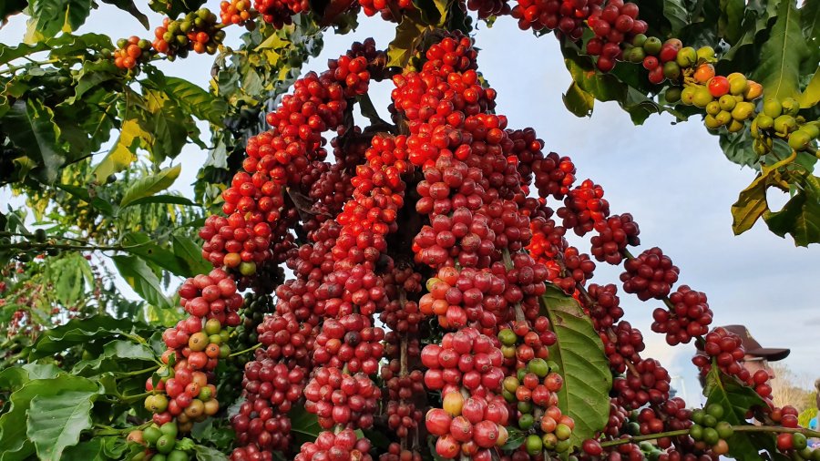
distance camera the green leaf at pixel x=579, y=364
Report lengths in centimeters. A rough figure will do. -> About 72 centimeters.
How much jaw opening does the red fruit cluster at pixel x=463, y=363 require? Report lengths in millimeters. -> About 58 millimeters.
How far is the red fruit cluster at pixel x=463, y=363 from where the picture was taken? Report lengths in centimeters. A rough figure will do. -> About 56 centimeters.
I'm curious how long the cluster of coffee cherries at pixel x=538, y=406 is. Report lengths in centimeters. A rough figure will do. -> About 10 centimeters.
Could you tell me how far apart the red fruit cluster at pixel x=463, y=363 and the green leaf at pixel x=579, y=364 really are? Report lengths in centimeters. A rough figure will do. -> About 20 centimeters.
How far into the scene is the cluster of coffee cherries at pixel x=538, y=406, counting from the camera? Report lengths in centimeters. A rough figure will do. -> About 62 centimeters.
